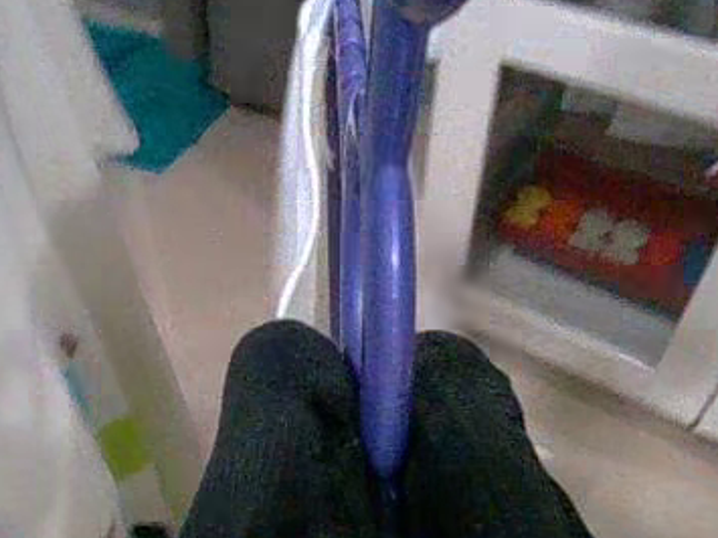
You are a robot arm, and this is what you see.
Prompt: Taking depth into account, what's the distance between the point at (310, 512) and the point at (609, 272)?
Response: 924 millimetres.

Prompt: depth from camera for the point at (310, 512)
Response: 64 millimetres.

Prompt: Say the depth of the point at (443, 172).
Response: 887 millimetres.

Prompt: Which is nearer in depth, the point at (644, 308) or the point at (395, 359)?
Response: The point at (395, 359).

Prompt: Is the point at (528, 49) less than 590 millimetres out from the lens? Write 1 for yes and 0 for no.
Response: 0

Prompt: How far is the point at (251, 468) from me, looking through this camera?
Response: 67 millimetres.

